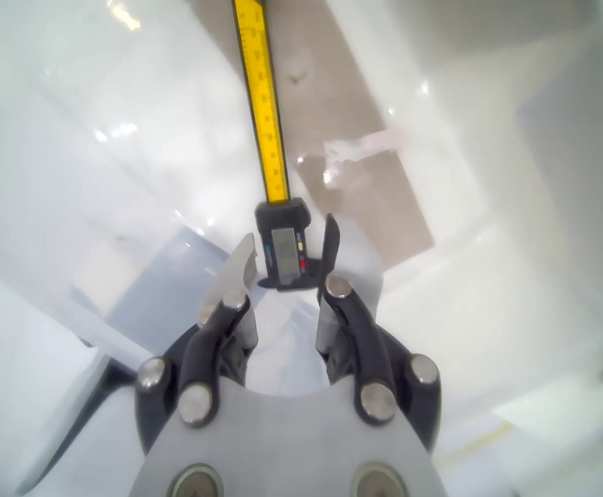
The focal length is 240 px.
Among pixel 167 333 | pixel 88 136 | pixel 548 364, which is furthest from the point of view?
pixel 548 364

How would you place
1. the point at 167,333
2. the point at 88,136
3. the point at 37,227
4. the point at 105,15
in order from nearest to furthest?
the point at 105,15
the point at 88,136
the point at 37,227
the point at 167,333

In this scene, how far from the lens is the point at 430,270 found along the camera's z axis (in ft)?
0.654

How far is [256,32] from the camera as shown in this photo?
0.346 feet

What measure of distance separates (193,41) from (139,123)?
0.185ft

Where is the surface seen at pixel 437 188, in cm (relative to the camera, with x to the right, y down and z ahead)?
(9.4, -4.1, 16.5)

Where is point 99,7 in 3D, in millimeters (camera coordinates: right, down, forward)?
(-107, -127, 107)

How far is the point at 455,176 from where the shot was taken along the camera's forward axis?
0.529 feet

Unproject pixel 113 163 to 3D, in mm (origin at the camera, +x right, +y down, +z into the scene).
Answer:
(-122, -55, 147)

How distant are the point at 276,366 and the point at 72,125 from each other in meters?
0.256

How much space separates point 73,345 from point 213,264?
19.5 cm

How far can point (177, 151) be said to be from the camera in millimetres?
146

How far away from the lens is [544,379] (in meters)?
0.295

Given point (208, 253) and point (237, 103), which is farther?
point (208, 253)

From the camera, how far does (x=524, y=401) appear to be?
320 mm

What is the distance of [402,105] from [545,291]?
226mm

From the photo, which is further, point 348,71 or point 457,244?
point 457,244

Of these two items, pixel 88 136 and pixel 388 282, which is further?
pixel 388 282

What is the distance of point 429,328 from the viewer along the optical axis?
0.234 meters

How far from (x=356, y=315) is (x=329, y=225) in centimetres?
5.1

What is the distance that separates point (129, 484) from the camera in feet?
0.859

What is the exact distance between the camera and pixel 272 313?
0.215m

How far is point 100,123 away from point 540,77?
0.887 feet
